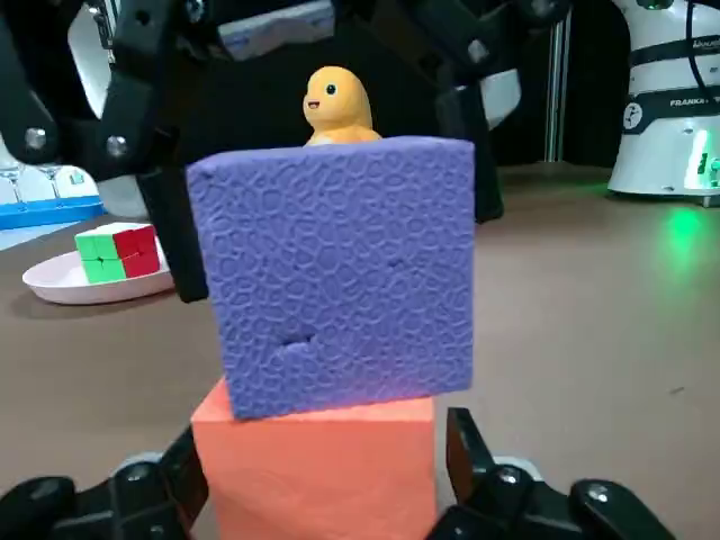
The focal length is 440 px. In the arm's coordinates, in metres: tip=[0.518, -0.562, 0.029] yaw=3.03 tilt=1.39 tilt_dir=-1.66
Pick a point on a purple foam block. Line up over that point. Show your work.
Purple foam block: pixel (336, 271)
Spot straight below the gripper: (347, 485)
Error right in the picture ≈ 0.009 m (measured in the arm's xy plane; from this camera angle, the point appears left of the landing spot)
Error up in the picture ≈ -0.044 m (measured in the arm's xy plane; from this camera angle, the point appears above the landing spot)
Picture right, in the arm's axes = (cos(yaw), sin(yaw)) = (cos(3.03), sin(3.03)) = (-0.994, 0.111)
Picture up, in the arm's axes = (-sin(yaw), cos(yaw)) = (-0.111, -0.994)
Move = error right × picture right + error up × picture up = 0.009 × (-0.994, 0.111) + (-0.044) × (-0.111, -0.994) = (-0.004, 0.045) m
Goal = tip + move = (0.518, -0.562) + (-0.004, 0.045) = (0.514, -0.517) m
Distance to move = √((-0.004)² + 0.045²) = 0.045 m
Lined up before the move (within 0.02 m)? 0.045 ≥ 0.02, so no
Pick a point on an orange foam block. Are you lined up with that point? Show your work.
Orange foam block: pixel (321, 460)
Spot straight below the gripper: (347, 485)
Error right in the picture ≈ 0.001 m
Error up in the picture ≈ -0.046 m (measured in the arm's xy plane; from this camera angle, the point appears above the landing spot)
Picture right, in the arm's axes = (cos(yaw), sin(yaw)) = (cos(3.03), sin(3.03)) = (-0.994, 0.111)
Picture up, in the arm's axes = (-sin(yaw), cos(yaw)) = (-0.111, -0.994)
Move = error right × picture right + error up × picture up = 0.001 × (-0.994, 0.111) + (-0.046) × (-0.111, -0.994) = (0.004, 0.046) m
Goal = tip + move = (0.518, -0.562) + (0.004, 0.046) = (0.522, -0.516) m
Distance to move = √(0.004² + 0.046²) = 0.046 m
Lined up (within 0.02 m)? 0.046 ≥ 0.02, so no
